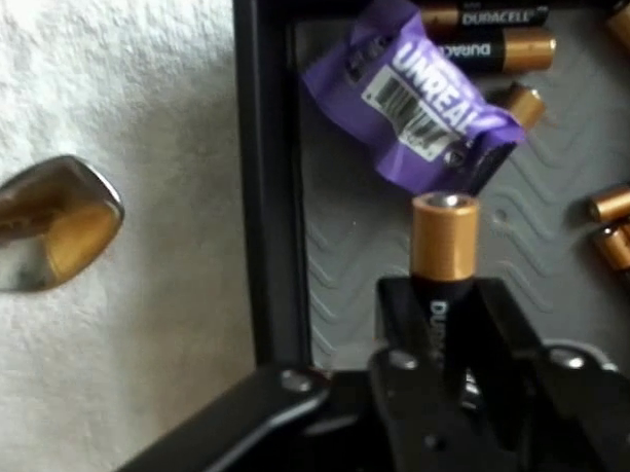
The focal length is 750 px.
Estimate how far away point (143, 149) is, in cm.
26.0
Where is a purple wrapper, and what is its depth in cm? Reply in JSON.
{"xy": [395, 95], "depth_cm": 22.6}
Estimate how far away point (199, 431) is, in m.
0.11
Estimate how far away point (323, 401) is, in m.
0.12
